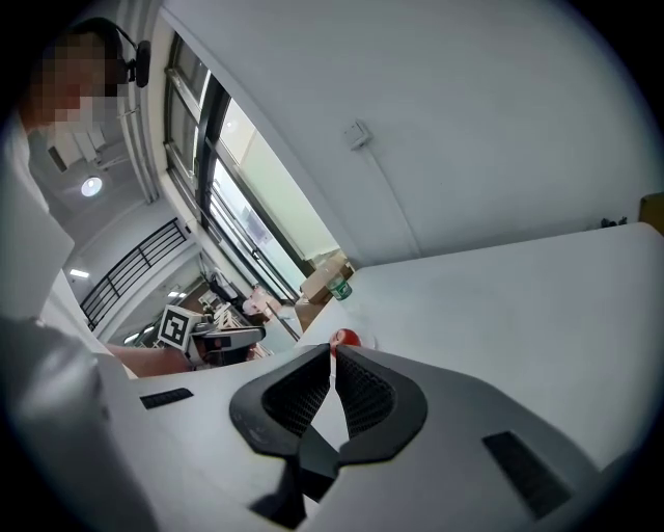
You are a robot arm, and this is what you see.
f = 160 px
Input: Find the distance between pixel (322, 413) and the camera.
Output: Maybe 269 mm.
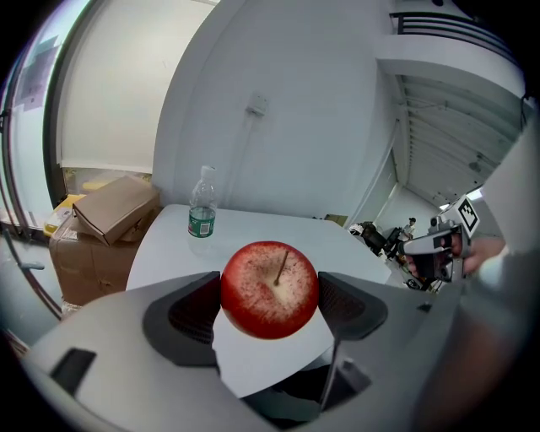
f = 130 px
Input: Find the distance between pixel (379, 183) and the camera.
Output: Maybe 2333 mm.
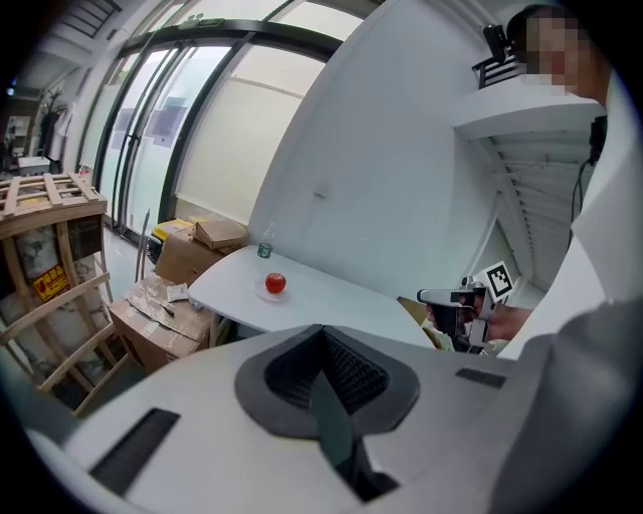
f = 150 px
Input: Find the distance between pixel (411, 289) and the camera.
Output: Maybe 1301 mm.
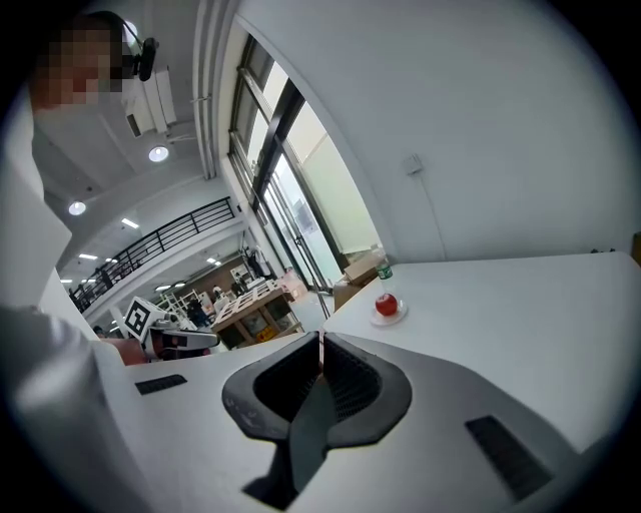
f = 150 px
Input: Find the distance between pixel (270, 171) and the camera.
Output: Maybe 2124 mm.
